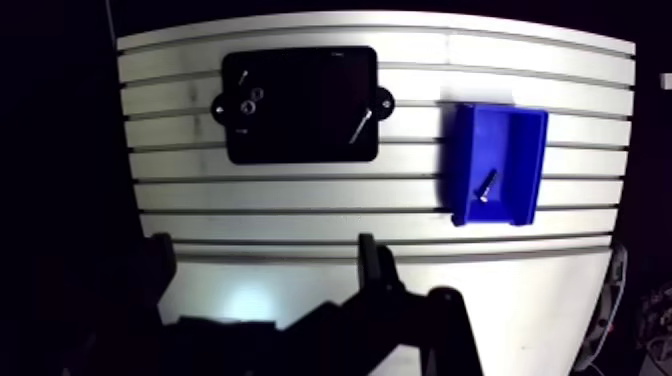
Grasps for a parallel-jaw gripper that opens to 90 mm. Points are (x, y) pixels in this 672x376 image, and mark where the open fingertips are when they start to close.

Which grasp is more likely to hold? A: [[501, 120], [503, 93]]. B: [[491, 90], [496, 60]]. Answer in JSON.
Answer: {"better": "A", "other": "misses"}

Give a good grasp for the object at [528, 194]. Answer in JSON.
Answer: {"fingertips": [[448, 179], [476, 174]]}

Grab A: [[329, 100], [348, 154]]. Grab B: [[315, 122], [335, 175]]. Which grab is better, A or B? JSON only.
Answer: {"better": "B", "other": "too_narrow"}

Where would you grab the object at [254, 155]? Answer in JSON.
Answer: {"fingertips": [[301, 133], [303, 168]]}

